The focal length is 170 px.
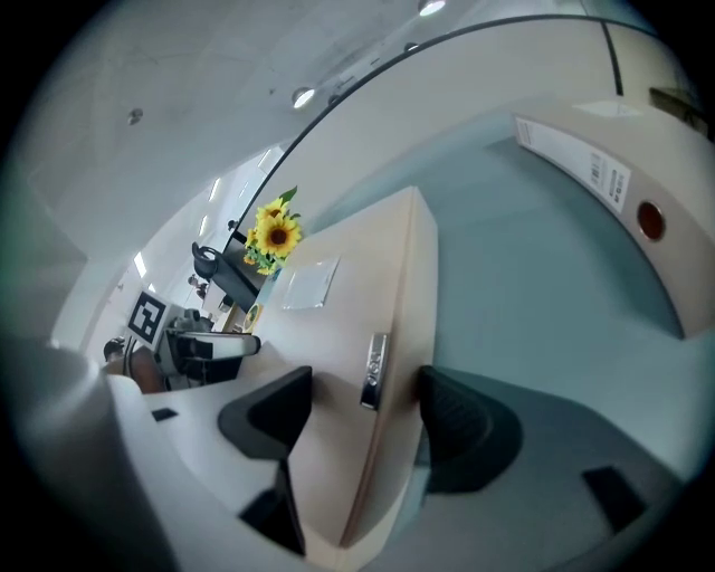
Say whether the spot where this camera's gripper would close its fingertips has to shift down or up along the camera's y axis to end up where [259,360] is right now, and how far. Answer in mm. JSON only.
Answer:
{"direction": "down", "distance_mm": 25}

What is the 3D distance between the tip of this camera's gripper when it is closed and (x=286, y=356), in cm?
5.7

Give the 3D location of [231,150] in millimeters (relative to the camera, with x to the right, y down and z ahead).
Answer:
(-2630, -2599, 2265)

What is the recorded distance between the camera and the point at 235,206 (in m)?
4.766

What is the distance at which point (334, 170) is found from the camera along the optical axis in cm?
49.4

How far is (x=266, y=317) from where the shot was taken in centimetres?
15.6

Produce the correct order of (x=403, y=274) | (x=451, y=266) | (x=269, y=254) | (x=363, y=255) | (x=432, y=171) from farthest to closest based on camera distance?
(x=269, y=254) > (x=432, y=171) > (x=451, y=266) > (x=363, y=255) > (x=403, y=274)

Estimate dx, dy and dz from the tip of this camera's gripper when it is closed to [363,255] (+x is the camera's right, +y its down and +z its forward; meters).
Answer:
(0.006, -0.073, 0.018)

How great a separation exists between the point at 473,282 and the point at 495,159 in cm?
23.4

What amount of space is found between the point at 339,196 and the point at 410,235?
21.35 inches

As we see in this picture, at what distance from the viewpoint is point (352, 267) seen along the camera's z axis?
125 mm

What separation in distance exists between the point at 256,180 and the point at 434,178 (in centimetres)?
613.4

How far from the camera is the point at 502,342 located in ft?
0.335

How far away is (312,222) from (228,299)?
3.422 feet

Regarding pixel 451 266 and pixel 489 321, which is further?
pixel 451 266

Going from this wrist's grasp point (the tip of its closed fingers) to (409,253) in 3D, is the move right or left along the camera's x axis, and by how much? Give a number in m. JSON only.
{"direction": "right", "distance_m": 0.036}

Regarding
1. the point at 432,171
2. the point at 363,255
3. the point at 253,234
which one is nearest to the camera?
the point at 363,255

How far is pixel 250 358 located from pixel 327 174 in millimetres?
568

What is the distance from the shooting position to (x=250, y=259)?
17.14 inches

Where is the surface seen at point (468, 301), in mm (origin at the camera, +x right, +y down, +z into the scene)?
(93, 17, 136)

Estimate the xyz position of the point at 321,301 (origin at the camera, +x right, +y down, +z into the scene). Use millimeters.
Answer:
(-34, 15, 125)

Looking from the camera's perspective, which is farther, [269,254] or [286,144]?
[286,144]

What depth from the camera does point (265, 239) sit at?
0.322 metres

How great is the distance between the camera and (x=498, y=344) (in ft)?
0.337

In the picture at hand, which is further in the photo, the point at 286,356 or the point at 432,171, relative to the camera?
the point at 432,171

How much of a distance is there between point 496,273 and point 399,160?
458 mm

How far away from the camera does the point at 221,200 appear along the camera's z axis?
4428 mm
